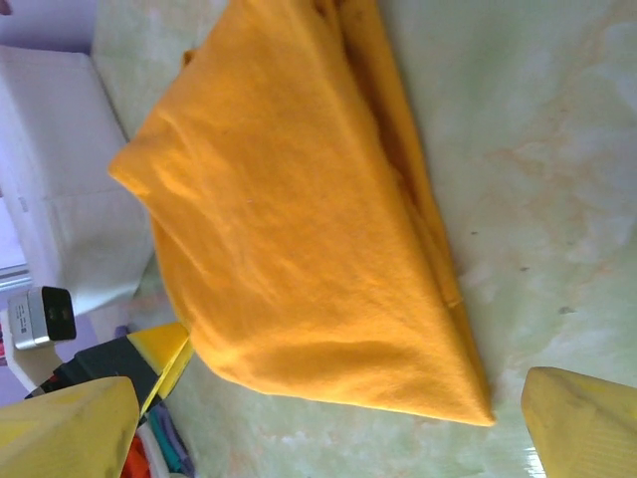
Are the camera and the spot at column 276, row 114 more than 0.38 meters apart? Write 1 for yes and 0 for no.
0

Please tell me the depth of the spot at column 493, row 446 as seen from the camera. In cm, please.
It's 16.7 centimeters away.

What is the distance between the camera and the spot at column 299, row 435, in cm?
About 28.1 centimeters.

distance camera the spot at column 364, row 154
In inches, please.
I'd estimate 6.3 inches.

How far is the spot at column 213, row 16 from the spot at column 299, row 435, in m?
Roughly 0.293 meters.

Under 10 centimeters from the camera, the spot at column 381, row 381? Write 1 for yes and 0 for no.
0

